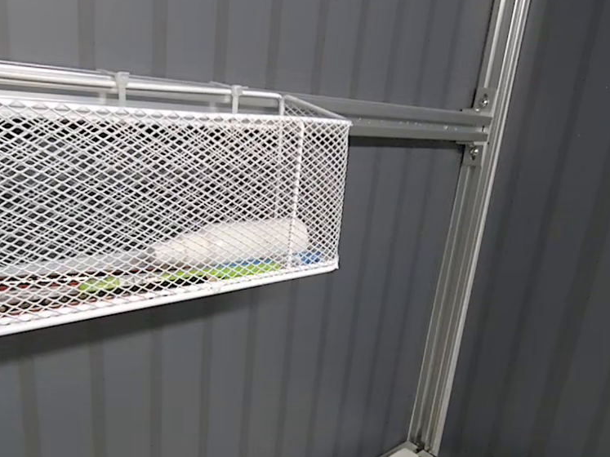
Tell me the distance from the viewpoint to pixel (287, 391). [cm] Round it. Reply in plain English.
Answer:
The camera is separated from pixel (287, 391) by 63 centimeters.
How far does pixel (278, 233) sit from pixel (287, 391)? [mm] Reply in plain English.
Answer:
The estimated distance from pixel (278, 233) to pixel (287, 391) is 285 millimeters.
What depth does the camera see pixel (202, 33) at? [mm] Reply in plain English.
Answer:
Seen from the camera, pixel (202, 33) lies at a depth of 457 millimeters.
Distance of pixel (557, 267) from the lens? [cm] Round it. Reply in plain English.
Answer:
From the viewpoint of this photo, pixel (557, 267) is 72 centimeters away.
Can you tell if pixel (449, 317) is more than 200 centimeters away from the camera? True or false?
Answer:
false
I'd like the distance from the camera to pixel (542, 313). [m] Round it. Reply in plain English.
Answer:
The range from the camera to pixel (542, 313) is 0.74 meters.
